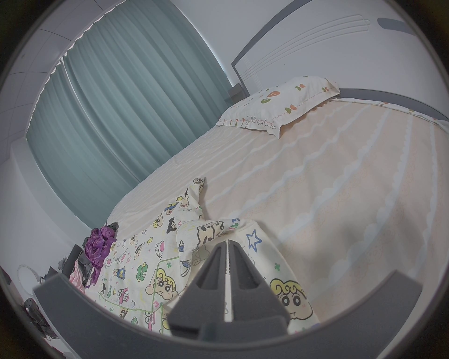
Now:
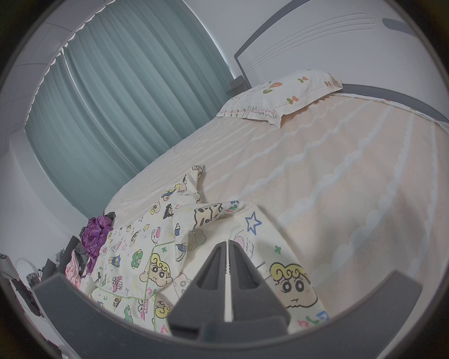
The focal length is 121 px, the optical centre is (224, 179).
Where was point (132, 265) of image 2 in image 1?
[137, 277]
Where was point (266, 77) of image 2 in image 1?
[264, 85]
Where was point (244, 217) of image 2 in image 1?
[246, 234]
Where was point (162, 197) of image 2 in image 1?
[165, 211]
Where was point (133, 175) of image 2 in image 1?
[134, 184]
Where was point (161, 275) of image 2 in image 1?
[167, 289]
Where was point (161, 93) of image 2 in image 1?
[161, 102]
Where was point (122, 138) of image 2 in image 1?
[123, 148]
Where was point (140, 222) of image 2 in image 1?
[143, 235]
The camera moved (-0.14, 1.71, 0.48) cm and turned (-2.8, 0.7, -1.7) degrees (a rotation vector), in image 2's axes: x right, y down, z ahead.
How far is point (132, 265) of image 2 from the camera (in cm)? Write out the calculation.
In image 1: (137, 277)
Lens distortion: too large to triangulate
Estimated depth ≈ 19.0 cm
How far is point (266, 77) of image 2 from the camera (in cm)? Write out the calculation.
In image 1: (264, 85)
Lens distortion: too large to triangulate
Estimated depth ≈ 69.3 cm
